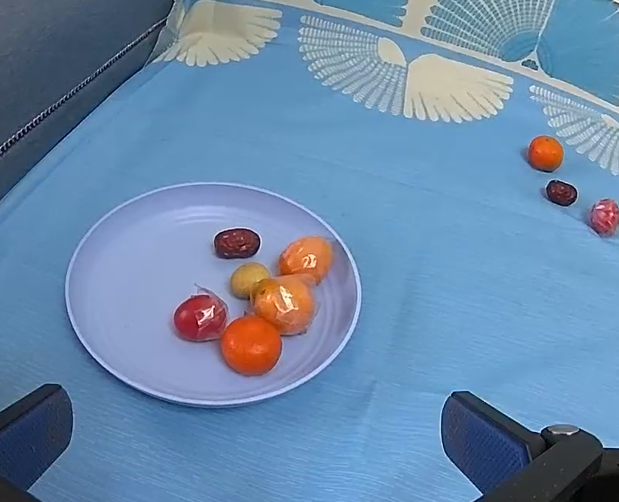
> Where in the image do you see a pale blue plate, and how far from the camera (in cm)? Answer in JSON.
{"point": [126, 298], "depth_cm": 38.6}
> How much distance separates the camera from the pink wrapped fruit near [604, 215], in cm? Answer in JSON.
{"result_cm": 49.4}
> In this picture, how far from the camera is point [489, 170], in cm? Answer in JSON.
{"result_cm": 55.9}
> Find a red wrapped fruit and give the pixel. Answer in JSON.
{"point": [198, 317]}
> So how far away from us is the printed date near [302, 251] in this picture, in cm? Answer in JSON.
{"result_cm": null}
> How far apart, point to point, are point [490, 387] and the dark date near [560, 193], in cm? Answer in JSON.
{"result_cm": 24.4}
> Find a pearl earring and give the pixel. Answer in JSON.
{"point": null}
